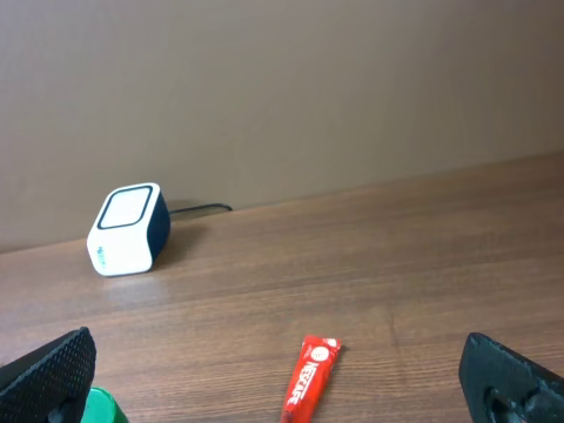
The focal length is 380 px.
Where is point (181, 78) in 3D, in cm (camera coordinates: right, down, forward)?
(-14.8, -19.6, 55.6)

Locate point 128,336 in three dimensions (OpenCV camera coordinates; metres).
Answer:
(-0.164, 0.134, 0.405)

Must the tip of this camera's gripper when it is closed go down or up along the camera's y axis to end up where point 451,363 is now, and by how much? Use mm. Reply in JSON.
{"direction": "down", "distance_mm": 84}

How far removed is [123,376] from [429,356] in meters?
0.27

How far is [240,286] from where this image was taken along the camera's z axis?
449 mm

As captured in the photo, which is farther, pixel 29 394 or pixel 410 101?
pixel 410 101

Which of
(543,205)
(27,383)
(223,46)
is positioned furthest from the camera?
(223,46)

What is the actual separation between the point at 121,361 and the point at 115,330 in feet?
0.18

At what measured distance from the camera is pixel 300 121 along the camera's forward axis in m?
0.58

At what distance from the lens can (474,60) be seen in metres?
0.54

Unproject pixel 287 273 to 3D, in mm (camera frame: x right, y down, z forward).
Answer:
(6, 73, 452)

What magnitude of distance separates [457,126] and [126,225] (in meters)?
0.51

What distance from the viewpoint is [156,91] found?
0.57 metres

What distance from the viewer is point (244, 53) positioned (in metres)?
0.54

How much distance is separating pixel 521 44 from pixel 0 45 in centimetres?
73.8

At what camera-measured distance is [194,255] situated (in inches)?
21.15

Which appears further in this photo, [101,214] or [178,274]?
[101,214]

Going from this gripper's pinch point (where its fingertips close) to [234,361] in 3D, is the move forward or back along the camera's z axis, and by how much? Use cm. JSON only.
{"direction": "forward", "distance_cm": 24.9}

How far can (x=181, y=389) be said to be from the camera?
326mm

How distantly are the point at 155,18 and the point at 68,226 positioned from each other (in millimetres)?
391

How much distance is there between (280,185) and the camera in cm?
63.2

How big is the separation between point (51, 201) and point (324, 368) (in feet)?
1.89

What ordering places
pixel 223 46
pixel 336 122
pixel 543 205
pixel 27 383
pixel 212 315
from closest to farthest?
pixel 27 383 < pixel 212 315 < pixel 543 205 < pixel 223 46 < pixel 336 122

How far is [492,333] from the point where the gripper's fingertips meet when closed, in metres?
0.29

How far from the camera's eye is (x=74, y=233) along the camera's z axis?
2.235 feet

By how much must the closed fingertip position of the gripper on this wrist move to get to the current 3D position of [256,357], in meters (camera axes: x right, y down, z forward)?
(-0.022, 0.097, 0.248)

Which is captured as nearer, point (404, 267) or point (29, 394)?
point (29, 394)
